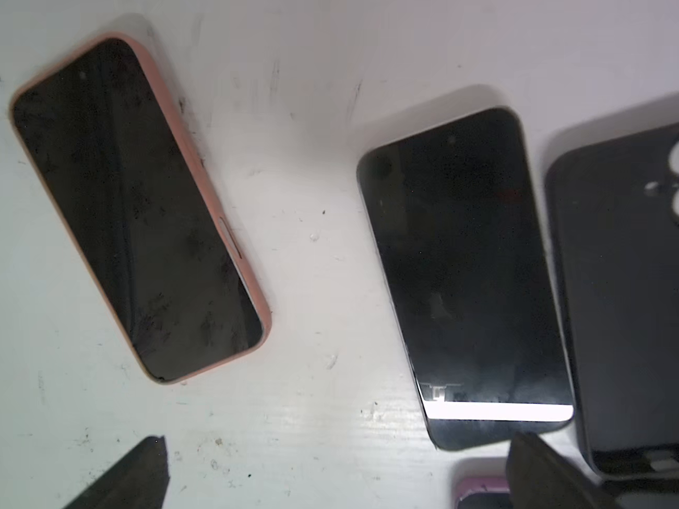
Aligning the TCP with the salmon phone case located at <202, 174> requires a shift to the left.
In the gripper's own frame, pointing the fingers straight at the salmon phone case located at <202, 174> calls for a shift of 6cm left and 5cm up.
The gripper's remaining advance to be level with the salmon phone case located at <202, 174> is 10cm.
